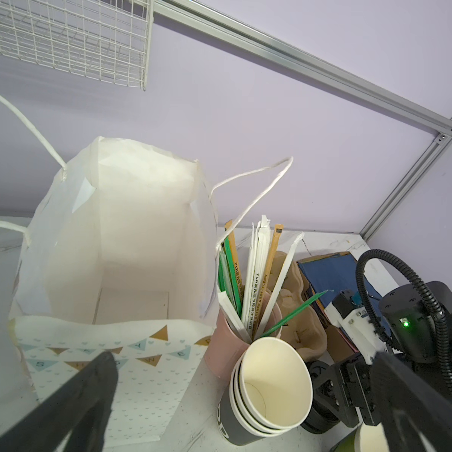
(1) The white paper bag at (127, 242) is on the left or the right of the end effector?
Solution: Left.
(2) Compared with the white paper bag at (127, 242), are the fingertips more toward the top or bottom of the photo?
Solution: Bottom.
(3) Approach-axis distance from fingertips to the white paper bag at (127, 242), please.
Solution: 263 mm.
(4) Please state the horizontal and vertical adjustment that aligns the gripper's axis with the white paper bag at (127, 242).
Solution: Left: 179 mm, down: 106 mm.
